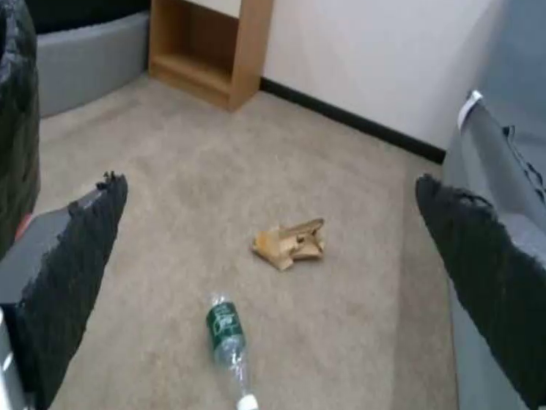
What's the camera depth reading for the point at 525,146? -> 0.78 meters
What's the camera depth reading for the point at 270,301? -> 0.76 meters
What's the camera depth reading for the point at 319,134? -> 1.47 meters
